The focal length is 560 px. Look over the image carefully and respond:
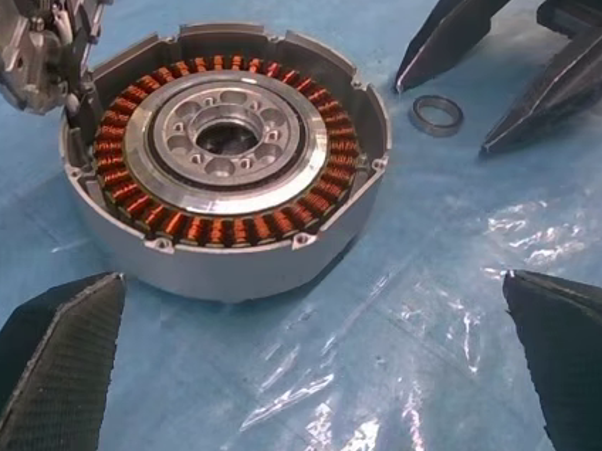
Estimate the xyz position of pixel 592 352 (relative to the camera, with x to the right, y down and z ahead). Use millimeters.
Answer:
(40, 18, 80)

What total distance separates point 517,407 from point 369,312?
4.4cm

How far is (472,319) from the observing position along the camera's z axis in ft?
0.525

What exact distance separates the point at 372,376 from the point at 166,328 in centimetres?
5.6

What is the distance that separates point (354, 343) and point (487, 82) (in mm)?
132

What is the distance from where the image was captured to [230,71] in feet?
0.585

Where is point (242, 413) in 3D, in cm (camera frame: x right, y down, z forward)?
(-1.5, 4.7, 13.6)

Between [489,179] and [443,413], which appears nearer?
[443,413]

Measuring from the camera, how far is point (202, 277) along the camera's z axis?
0.142 meters

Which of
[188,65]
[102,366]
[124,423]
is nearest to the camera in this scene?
[102,366]

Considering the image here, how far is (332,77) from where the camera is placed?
0.595ft

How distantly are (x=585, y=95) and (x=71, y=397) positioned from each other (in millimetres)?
196

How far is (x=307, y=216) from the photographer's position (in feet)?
0.497

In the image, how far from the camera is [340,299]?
0.524 ft

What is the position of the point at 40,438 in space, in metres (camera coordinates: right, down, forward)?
(-0.032, 0.027, 0.065)

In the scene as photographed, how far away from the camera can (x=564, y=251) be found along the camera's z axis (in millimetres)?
178

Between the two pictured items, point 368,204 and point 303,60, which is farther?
point 303,60

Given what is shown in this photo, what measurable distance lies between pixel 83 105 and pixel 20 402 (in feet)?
0.385

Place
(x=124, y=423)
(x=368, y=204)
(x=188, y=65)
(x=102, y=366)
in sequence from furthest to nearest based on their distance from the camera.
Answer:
1. (x=188, y=65)
2. (x=368, y=204)
3. (x=124, y=423)
4. (x=102, y=366)

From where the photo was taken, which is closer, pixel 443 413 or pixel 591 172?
pixel 443 413

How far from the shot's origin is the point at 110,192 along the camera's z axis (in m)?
0.150

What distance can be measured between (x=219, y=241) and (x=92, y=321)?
0.061 m

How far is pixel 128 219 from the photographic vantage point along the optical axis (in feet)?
0.484
